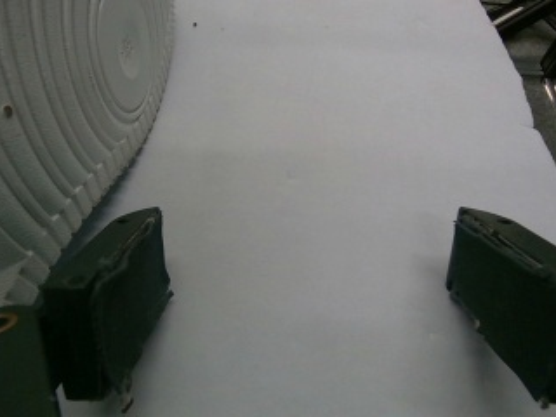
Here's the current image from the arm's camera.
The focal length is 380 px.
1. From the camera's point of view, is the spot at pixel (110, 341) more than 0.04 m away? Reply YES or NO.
YES
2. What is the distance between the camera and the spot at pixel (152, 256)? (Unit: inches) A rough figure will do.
Around 3 in
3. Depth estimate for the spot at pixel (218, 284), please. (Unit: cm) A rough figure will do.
Around 11 cm
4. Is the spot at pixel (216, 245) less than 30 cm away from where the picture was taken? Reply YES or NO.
YES
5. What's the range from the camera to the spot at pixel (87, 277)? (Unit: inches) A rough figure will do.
Around 2 in
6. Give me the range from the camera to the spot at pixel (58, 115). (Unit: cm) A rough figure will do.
Around 9 cm
